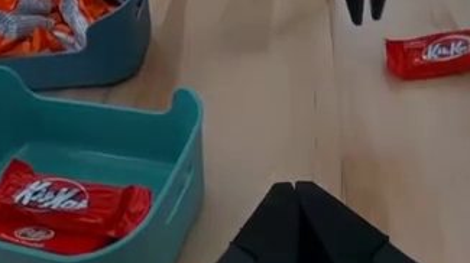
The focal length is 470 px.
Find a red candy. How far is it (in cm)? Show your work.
Position in the image: (441, 54)
Endpoints: (453, 32), (459, 71)
Apparent size = sqrt((459 - 453)**2 + (71 - 32)**2) = 39 px
Actual size ~ 2.7 cm
Distance = focal length * actual size / apparent size = 470 * 2.7 / 39 = 32.5 cm
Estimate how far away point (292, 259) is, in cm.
6.9
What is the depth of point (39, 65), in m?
0.320
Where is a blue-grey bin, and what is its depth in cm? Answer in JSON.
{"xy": [104, 62], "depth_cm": 32.4}
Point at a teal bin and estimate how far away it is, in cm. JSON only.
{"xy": [88, 142], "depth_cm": 28.7}
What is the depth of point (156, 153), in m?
0.274
